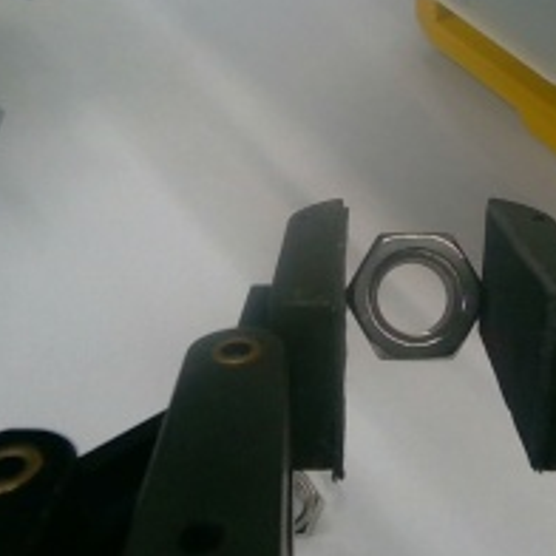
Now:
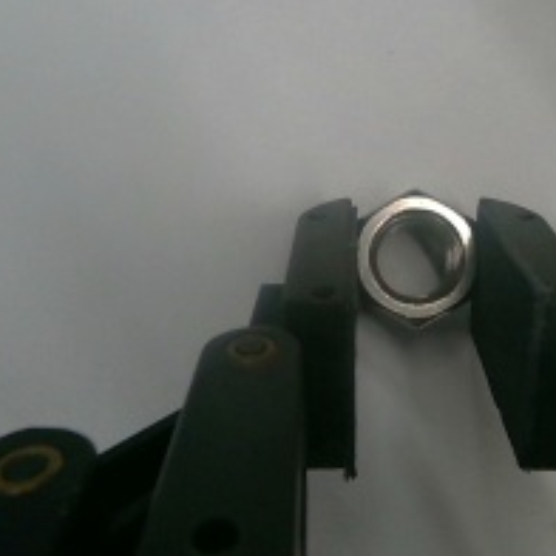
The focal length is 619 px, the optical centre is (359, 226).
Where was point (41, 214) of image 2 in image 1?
hidden
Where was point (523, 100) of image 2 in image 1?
hidden
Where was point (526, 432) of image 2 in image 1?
on the gripper
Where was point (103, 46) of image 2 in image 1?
[109, 406]
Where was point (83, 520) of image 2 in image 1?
on the gripper
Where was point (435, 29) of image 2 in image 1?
hidden
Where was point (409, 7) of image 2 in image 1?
hidden
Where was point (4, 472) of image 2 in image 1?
on the gripper
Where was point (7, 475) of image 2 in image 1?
on the gripper
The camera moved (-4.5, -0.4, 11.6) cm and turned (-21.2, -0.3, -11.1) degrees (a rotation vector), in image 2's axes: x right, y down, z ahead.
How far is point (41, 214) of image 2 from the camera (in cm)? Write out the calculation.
Match in image 1: hidden, so can't triangulate
Estimated depth ≈ 11.6 cm
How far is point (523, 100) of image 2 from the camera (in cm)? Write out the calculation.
Match in image 1: hidden, so can't triangulate
Estimated depth ≈ 11.9 cm
